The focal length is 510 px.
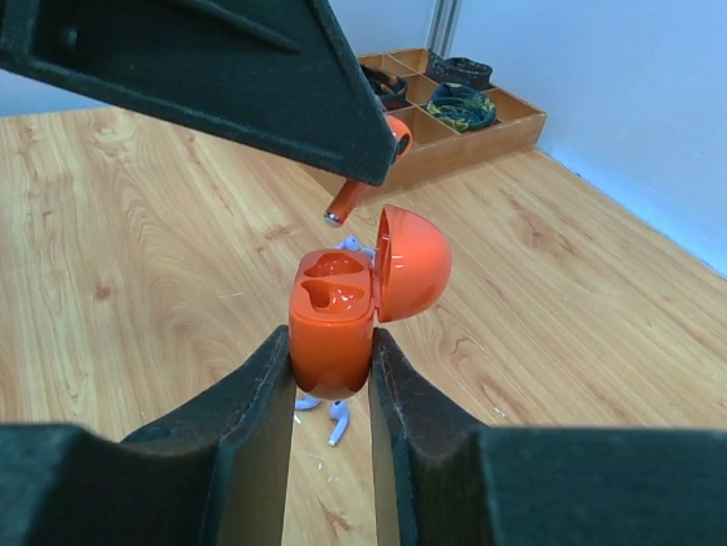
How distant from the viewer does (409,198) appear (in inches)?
22.99

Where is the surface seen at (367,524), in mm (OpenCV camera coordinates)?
(2, 153, 307)

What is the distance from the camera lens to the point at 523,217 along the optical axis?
1.926 feet

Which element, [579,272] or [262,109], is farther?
[579,272]

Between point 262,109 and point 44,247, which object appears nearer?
point 262,109

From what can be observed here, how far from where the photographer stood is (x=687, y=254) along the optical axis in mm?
578

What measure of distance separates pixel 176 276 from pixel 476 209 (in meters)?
0.34

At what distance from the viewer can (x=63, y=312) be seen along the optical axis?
39.2cm

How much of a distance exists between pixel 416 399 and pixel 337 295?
3.8 centimetres

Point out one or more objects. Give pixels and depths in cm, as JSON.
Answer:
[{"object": "orange-red charging case", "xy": [333, 323], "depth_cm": 11.2}]

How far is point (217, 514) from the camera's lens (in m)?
0.06

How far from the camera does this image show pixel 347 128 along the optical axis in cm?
12.2

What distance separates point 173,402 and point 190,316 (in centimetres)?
8.1

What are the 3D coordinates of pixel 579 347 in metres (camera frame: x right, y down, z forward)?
(0.189, 0.065, 0.444)

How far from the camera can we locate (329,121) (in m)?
0.12

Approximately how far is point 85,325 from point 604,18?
670 mm

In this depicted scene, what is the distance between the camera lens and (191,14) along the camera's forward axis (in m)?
0.10
